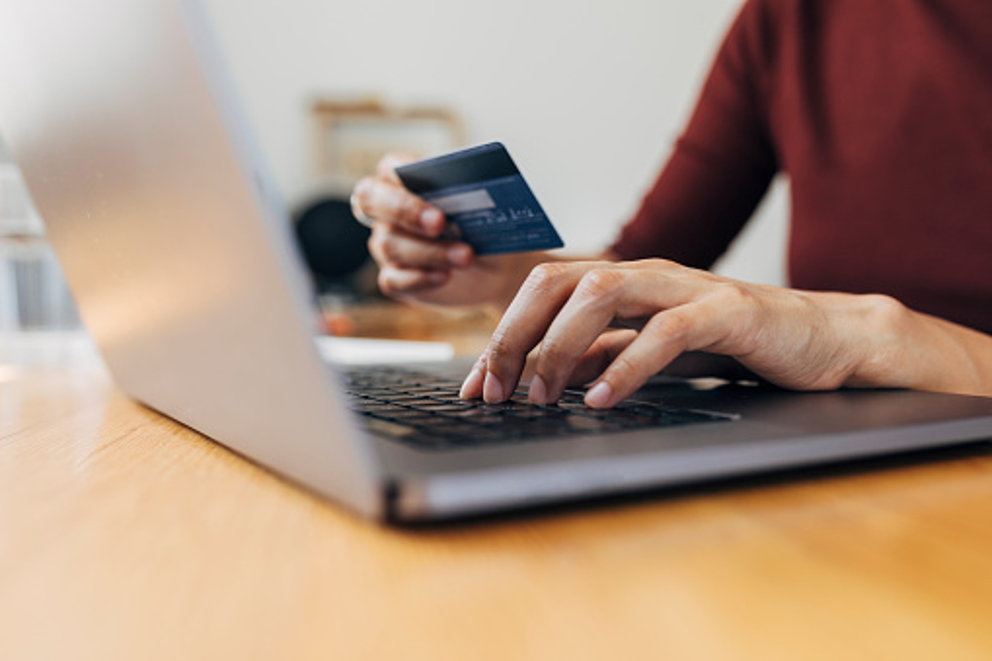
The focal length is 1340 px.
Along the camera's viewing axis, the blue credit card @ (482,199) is sixty-nine centimetres out.
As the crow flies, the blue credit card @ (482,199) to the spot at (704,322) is eighteen centimetres.
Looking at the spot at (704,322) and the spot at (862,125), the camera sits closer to the spot at (704,322).
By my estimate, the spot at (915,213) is ninety-three centimetres from the camera.
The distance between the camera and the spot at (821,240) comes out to ninety-nine centimetres.
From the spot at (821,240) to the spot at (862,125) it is nine centimetres.
